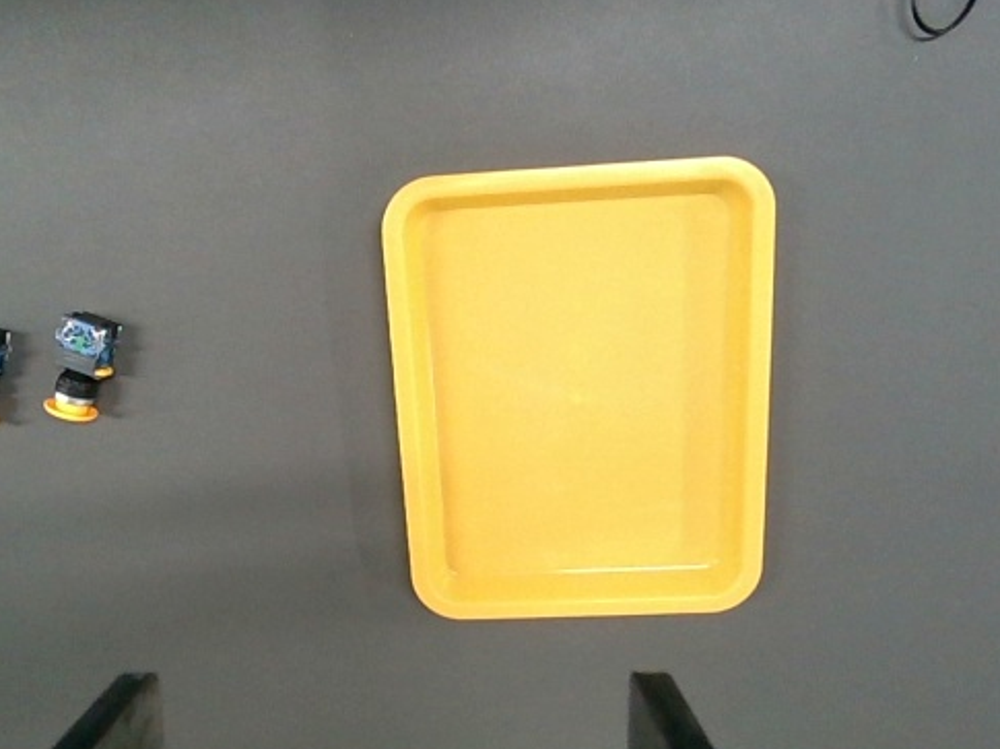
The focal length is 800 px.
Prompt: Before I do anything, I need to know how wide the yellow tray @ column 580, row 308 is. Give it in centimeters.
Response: ~26.5 cm

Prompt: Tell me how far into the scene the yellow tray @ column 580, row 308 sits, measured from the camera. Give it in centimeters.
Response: ~58.3 cm

